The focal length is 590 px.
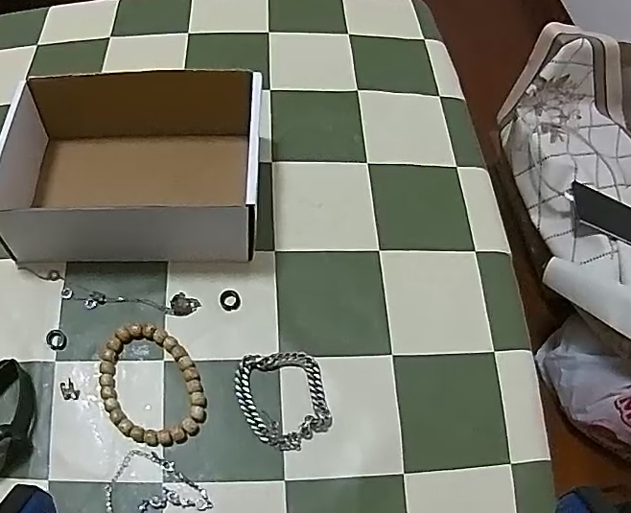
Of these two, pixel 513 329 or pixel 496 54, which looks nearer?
pixel 513 329

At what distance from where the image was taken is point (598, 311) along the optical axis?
678mm

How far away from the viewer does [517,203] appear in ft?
2.97

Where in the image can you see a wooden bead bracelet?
(154, 384)

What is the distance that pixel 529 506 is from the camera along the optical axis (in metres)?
0.34

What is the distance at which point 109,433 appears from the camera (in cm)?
33.8

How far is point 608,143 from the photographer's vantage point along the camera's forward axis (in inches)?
33.46

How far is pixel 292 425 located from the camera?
355 mm

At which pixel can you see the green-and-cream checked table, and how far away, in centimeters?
(404, 397), 37.0 centimeters

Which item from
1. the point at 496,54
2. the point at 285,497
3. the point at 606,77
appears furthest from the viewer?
the point at 496,54

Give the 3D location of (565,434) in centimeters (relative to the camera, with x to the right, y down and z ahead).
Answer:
(38.3, 26.3, 81.4)

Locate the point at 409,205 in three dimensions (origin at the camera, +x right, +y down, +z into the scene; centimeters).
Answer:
(7.1, -3.9, 44.2)

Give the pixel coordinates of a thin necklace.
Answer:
(128, 298)

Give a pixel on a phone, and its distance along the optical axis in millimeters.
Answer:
(619,217), 764 millimeters

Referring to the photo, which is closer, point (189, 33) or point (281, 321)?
point (281, 321)

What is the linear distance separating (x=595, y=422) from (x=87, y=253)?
0.69m

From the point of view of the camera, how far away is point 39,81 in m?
0.39

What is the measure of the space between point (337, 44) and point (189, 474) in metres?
0.39

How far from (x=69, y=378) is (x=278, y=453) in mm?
143

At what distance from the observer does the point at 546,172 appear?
784 mm

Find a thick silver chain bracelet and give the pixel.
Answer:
[284, 402]

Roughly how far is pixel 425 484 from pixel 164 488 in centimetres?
16.1

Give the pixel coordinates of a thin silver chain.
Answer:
(151,496)
